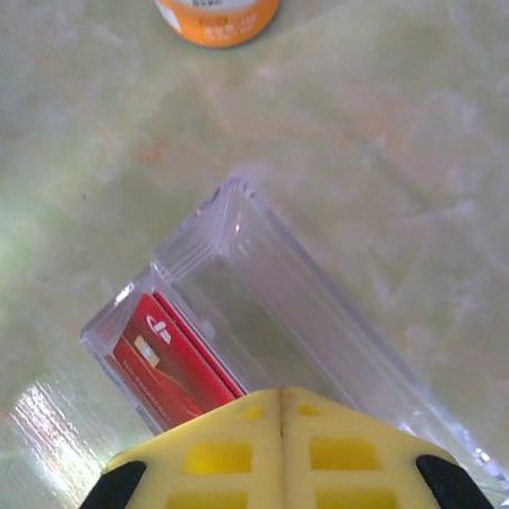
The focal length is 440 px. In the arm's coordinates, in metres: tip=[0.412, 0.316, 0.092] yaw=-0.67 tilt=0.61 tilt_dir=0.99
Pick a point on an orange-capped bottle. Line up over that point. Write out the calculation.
Orange-capped bottle: pixel (213, 0)
Spot straight below the gripper: (294, 368)
Offset right in the picture: about -0.023 m
Offset up in the picture: about 0.130 m
Picture right, in the arm's axes = (cos(yaw), sin(yaw)) = (cos(-0.67), sin(-0.67)) = (0.784, -0.621)
Picture up, in the arm's axes = (-sin(yaw), cos(yaw)) = (0.621, 0.784)
Move = offset right * picture right + offset up * picture up = -0.023 * (0.784, -0.621) + 0.130 * (0.621, 0.784) = (0.063, 0.116) m
New position = tip + move = (0.412, 0.316) + (0.063, 0.116) = (0.475, 0.432) m
Length of the move = sqrt(0.063^2 + 0.116^2) = 0.132 m
Lined up to begin with (within 0.02 m)? 0.132 >= 0.02, so no
